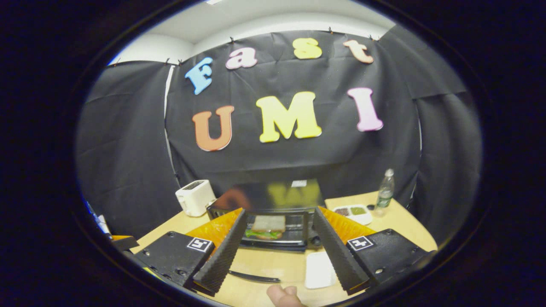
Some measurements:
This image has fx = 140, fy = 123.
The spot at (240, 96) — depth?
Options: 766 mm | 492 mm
766 mm
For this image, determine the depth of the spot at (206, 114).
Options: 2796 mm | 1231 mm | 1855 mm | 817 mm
817 mm
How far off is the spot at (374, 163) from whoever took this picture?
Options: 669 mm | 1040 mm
669 mm
